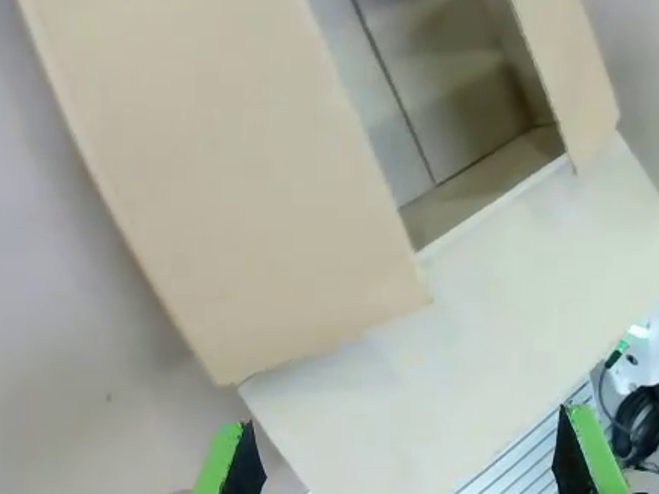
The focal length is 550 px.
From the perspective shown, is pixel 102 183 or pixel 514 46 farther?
pixel 514 46

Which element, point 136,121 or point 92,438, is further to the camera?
point 92,438

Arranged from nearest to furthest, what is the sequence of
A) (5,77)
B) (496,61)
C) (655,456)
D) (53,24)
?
(53,24) → (5,77) → (496,61) → (655,456)

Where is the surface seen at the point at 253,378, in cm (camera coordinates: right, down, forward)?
(-4.3, 7.3, 29.8)

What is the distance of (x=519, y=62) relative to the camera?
0.47 m

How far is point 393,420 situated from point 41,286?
0.25m

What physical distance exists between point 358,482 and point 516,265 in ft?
0.56

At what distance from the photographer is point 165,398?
379mm

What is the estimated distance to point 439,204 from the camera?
39.5cm

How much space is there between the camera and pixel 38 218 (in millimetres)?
332

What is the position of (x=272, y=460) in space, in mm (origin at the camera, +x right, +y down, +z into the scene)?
(-47, 172, 420)

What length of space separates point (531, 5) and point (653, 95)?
0.38 metres

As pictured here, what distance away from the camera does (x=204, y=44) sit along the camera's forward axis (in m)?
0.23

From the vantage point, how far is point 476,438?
1.029ft

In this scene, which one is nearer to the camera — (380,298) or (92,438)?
(380,298)

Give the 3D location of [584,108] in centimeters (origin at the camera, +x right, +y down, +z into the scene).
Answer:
(17.0, -9.5, 33.4)

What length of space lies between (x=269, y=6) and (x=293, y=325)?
0.499 feet

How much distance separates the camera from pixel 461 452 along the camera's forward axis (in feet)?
1.02

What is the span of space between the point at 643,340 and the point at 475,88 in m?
0.47

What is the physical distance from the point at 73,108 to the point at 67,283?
14.6 centimetres

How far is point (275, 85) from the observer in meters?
0.24

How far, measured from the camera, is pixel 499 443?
0.32 metres

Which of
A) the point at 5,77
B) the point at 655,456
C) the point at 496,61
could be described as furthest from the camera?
the point at 655,456
